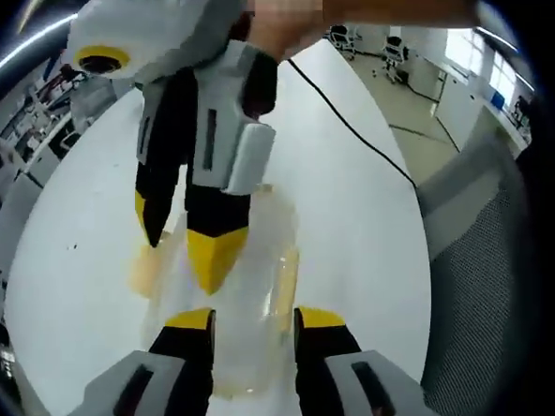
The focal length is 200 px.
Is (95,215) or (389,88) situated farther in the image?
(389,88)

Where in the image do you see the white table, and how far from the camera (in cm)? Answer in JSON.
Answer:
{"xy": [364, 204], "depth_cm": 24.7}

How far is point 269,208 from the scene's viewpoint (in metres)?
0.26

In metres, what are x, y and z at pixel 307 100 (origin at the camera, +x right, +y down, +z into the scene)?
(0.072, -0.252, 0.416)

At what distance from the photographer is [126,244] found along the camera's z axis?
243 mm

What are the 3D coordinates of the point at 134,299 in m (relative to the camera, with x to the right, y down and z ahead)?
(-0.191, 0.122, 0.195)

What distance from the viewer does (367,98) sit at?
0.41 meters

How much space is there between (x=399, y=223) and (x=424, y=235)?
1.69 inches

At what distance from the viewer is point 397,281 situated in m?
0.19

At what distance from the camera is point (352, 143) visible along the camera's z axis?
0.32 meters

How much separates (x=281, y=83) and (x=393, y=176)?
0.41 meters

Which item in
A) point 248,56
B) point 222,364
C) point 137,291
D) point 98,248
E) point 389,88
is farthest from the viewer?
point 389,88

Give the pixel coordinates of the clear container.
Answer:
(252, 289)

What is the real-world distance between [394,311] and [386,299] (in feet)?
0.06

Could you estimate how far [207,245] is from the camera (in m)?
0.10

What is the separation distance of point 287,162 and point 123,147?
469 mm

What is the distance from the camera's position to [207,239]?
0.10m

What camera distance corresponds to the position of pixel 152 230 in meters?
0.13

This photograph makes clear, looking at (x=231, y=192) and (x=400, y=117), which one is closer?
(x=231, y=192)
